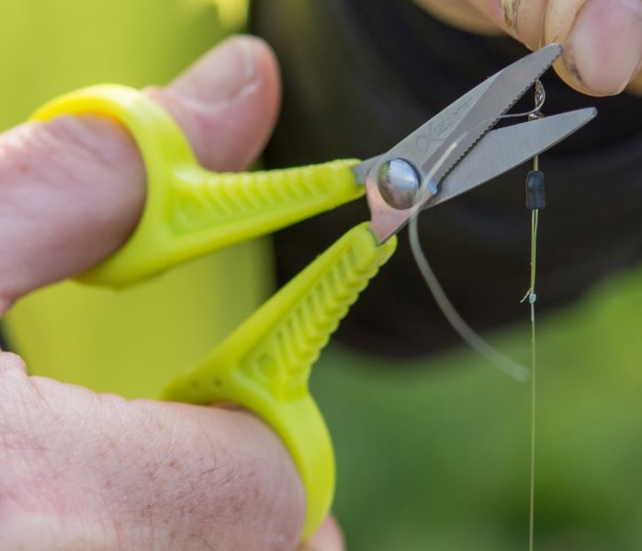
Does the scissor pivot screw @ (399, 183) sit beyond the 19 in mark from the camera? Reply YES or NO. NO
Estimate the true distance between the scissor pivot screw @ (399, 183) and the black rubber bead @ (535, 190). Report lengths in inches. 1.0 in
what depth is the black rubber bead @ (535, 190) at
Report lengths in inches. 10.6 in
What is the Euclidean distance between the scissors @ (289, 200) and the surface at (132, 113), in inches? 1.7 in
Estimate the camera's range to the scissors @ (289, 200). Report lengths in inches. 11.3 in
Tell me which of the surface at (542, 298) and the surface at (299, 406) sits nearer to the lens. The surface at (299, 406)
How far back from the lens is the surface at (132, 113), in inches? 12.1 in
